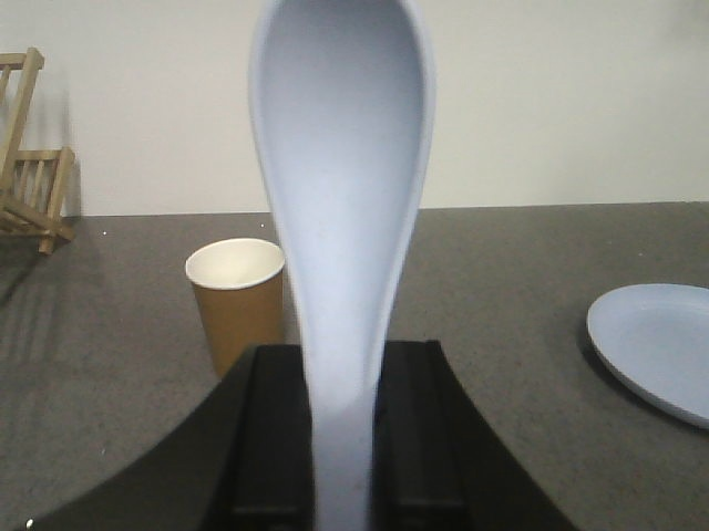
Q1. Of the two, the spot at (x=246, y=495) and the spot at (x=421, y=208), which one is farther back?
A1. The spot at (x=421, y=208)

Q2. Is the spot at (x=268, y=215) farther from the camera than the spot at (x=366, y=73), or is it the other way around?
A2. The spot at (x=268, y=215)

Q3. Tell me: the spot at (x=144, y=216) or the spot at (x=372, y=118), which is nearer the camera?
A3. The spot at (x=372, y=118)

